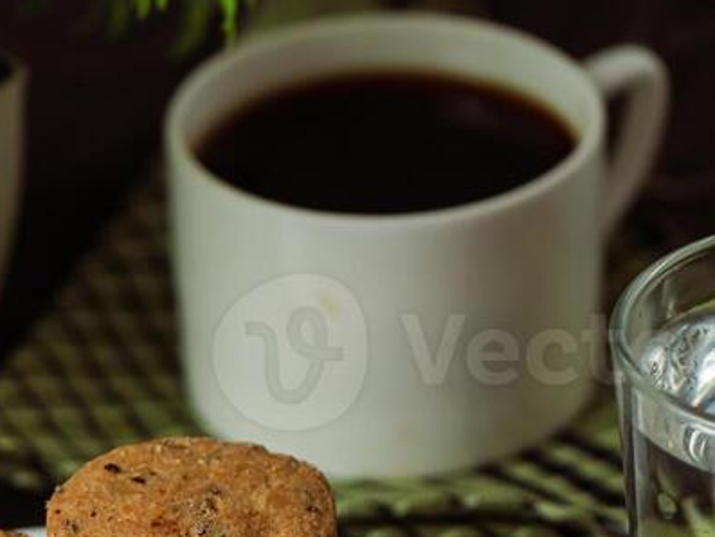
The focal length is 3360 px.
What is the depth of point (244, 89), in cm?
74.7
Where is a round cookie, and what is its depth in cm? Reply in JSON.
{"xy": [191, 532], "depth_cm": 59.0}
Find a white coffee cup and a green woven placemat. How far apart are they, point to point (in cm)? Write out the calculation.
White coffee cup: pixel (404, 280), depth ≈ 69.2 cm
Green woven placemat: pixel (143, 399), depth ≈ 74.8 cm
Difference across the image ≈ 5.9 cm
Depth difference = 74.8 - 69.2 = 5.6 cm
Straight-line distance = √(difference across the image² + depth difference²) = √(5.9² + 5.6²) = 8.1 cm
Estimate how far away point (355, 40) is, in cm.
75.8
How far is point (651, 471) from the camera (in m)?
0.59
